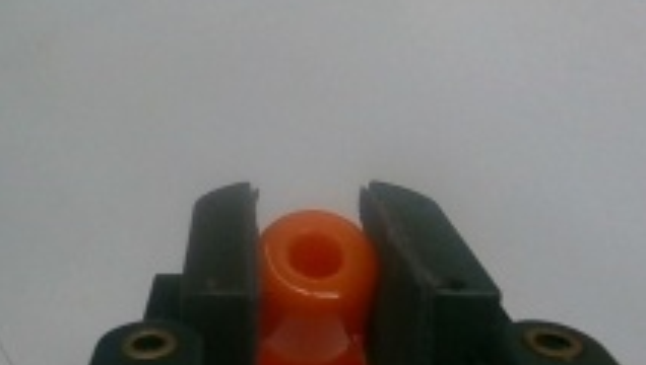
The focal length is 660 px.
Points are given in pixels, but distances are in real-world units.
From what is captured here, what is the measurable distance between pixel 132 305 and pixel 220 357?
0.439 feet

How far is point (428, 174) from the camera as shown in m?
0.233

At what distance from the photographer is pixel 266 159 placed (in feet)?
0.795

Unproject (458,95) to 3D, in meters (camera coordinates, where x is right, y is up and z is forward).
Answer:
(0.051, 0.033, 0.263)

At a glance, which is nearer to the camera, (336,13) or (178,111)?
(178,111)

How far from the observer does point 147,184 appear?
23.7 centimetres

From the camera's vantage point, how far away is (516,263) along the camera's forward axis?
20.3 cm

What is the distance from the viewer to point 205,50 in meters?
0.297

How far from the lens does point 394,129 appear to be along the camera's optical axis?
251 mm

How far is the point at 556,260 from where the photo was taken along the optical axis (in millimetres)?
204

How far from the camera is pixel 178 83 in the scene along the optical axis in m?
0.280

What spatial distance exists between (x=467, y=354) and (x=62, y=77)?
0.261 m

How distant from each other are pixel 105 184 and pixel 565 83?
0.585 feet

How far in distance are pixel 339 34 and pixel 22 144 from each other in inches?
5.67

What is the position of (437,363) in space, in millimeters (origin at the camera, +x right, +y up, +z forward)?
(13, -20, 75)

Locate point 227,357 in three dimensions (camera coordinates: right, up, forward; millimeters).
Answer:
(-11, -20, 73)

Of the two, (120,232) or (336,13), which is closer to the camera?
(120,232)

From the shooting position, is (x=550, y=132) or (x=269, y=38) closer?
(x=550, y=132)

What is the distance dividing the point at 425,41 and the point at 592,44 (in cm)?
6.6

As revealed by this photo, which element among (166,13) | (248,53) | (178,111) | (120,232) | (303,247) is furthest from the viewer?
(166,13)

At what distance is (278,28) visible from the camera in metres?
0.307

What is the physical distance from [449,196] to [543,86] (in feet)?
0.235

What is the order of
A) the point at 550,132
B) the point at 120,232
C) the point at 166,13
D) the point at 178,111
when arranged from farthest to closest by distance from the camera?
1. the point at 166,13
2. the point at 178,111
3. the point at 550,132
4. the point at 120,232
